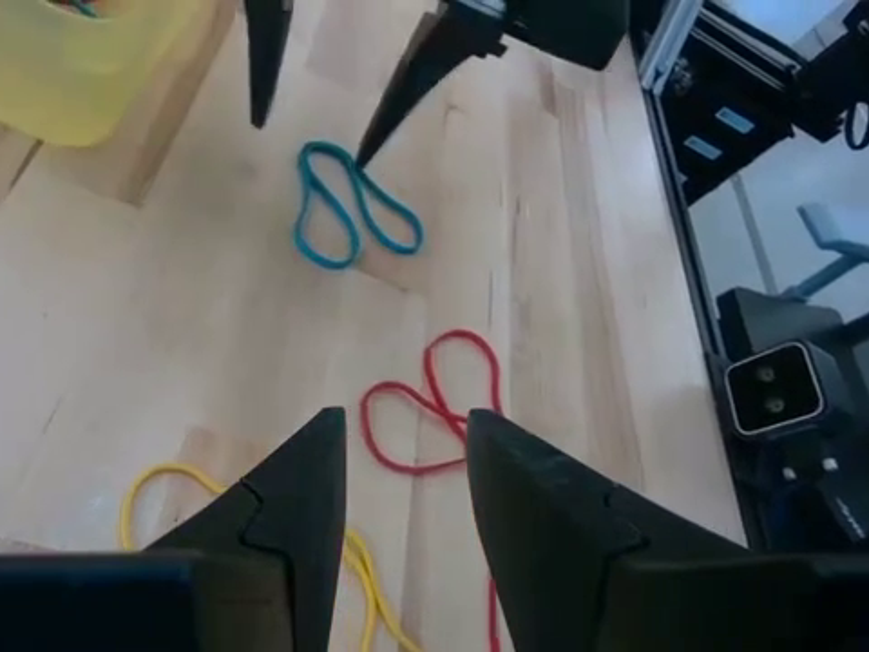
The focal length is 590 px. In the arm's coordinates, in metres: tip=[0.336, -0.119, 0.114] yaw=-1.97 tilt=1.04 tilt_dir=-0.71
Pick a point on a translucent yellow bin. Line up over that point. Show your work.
Translucent yellow bin: pixel (44, 66)
Spot straight below the gripper: (235, 559)
Error right in the picture ≈ -0.100 m
Error up in the picture ≈ 0.138 m
Picture right, in the arm's axes = (cos(yaw), sin(yaw)) = (cos(-1.97), sin(-1.97)) = (-0.389, -0.921)
Picture up, in the arm's axes = (-sin(yaw), cos(yaw)) = (0.921, -0.389)
Move = error right × picture right + error up × picture up = -0.100 × (-0.389, -0.921) + 0.138 × (0.921, -0.389) = (0.166, 0.038) m
Target = tip + move = (0.336, -0.119) + (0.166, 0.038) = (0.502, -0.081) m
Distance to move = √(0.166² + 0.038²) = 0.170 m
Lined up to begin with (within 0.02 m)? 0.170 ≥ 0.02, so no
